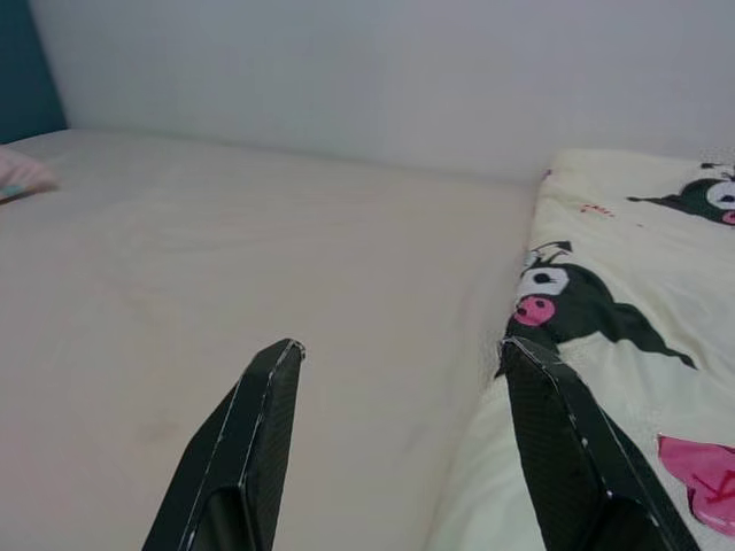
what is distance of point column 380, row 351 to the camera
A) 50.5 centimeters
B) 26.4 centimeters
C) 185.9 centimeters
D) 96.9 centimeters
A)
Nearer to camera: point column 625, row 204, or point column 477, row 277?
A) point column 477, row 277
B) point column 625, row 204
A)
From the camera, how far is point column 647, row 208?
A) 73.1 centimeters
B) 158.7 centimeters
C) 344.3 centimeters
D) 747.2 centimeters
A)
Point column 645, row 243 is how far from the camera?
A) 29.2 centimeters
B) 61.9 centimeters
B)
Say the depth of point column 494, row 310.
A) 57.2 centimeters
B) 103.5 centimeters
A)
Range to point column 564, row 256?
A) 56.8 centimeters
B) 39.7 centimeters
A)
